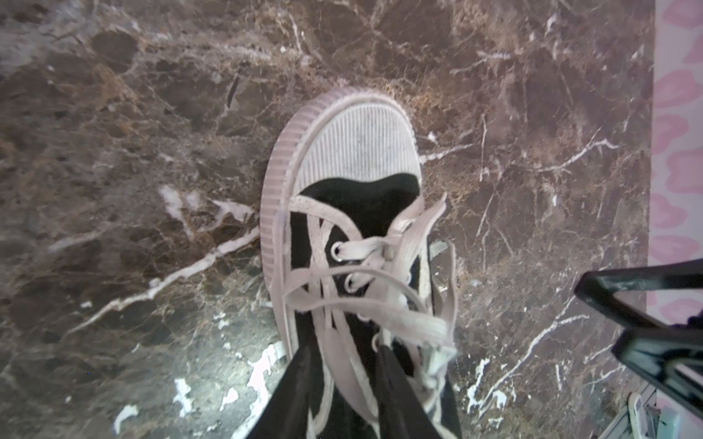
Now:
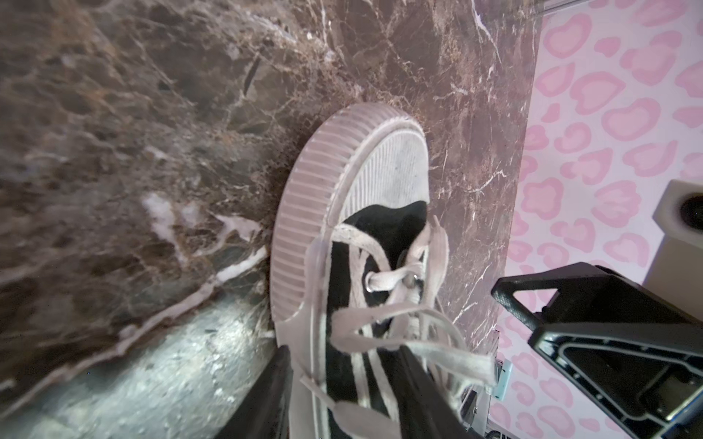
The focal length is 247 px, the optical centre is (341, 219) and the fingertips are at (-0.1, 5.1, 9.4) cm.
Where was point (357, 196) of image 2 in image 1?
[310, 170]
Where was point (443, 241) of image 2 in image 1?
[433, 213]
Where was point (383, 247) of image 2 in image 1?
[352, 219]
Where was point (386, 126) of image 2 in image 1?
[340, 104]
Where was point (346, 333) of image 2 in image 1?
[290, 289]
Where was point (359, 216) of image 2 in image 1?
[321, 190]
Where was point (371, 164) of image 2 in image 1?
[323, 140]
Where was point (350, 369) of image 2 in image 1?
[313, 329]
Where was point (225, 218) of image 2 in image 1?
[220, 203]
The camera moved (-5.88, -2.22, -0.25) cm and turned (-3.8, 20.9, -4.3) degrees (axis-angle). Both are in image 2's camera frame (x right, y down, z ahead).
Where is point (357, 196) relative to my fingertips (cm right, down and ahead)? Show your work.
In image 1: (310, 170)
Lens distortion: small
With the camera's turn undone = (310, 170) rotated by (3.8, -20.9, 4.3) degrees = (213, 139)
Disparity in x = 213 - 357 = -144 px
Pixels from centre = 213 - 341 = -128 px
Depth = (focal length · move right - pixels from centre · move ahead) / disparity = (247 · (-5.88) - (-128) · (-0.25)) / (-144) = (-1452.36 - 32) / (-144) = -1484.36 / (-144) = 10.3 cm
Right of the camera = (x - centre x) · depth / focal length = (357 - 341) · 10.3 / 247 = 0.7 cm
Down from the camera = (y - centre y) · depth / focal length = (196 - 219) · 10.3 / 247 = -1.0 cm
From the fingertips = (right, down, depth) - fingertips = (0.7, -1.0, 10.3) - (-0.1, 5.1, 9.4) = (0.8, -6.1, 0.9) cm
Between the fingers? no
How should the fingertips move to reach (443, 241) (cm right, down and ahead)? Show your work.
In image 1: (433, 213)
Lens distortion: small
With the camera's turn undone = (433, 213) rotated by (3.8, -20.9, 4.3) degrees = (340, 201)
Disparity in x = 340 - 443 = -103 px
Pixels from centre = 340 - 341 = -1 px
Depth = (focal length · move right - pixels from centre · move ahead) / disparity = (247 · (-5.88) - (-1) · (-0.25)) / (-103) = (-1452.36 - 0.25) / (-103) = -1452.61 / (-103) = 14.1 cm
Right of the camera = (x - centre x) · depth / focal length = (443 - 341) · 14.1 / 247 = 5.8 cm
Down from the camera = (y - centre y) · depth / focal length = (241 - 219) · 14.1 / 247 = 1.3 cm
From the fingertips = (right, down, depth) - fingertips = (5.8, 1.3, 14.1) - (-0.1, 5.1, 9.4) = (5.9, -3.8, 4.7) cm
Between the fingers? no
